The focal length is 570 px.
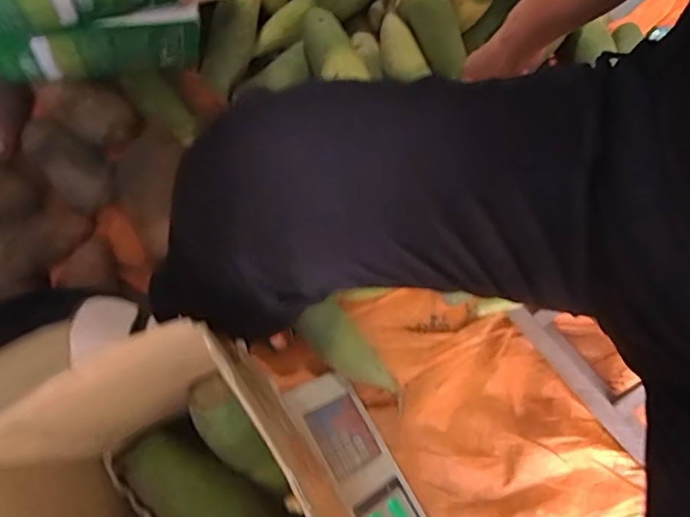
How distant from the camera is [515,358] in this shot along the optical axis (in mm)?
689

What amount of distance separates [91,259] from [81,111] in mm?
189

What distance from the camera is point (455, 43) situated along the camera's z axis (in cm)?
72.9

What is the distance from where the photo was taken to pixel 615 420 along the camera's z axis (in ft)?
2.11

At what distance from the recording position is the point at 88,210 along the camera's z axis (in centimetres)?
74.7

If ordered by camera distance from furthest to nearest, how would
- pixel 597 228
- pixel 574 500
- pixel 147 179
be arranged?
1. pixel 147 179
2. pixel 574 500
3. pixel 597 228

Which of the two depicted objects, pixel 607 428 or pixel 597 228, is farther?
pixel 607 428

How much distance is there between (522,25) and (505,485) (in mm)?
495

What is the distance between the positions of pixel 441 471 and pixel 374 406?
105mm

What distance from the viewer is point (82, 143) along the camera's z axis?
2.393ft

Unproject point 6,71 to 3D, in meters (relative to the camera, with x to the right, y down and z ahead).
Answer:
(-0.360, -0.207, 0.690)

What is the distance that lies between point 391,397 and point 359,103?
0.43 metres

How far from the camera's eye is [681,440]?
1.311 feet

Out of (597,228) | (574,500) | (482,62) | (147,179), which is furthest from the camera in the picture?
(147,179)

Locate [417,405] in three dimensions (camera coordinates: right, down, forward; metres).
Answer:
(0.090, 0.172, 0.668)

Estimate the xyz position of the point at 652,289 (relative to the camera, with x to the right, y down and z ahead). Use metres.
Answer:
(0.206, 0.021, 0.352)

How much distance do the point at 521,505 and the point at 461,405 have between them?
0.417ft

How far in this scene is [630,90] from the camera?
34.2 centimetres

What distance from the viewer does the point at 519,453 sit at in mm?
637

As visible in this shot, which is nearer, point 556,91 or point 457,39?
point 556,91

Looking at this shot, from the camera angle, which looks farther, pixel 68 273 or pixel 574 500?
pixel 68 273

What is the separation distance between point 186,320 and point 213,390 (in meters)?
0.13

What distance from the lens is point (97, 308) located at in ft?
2.01
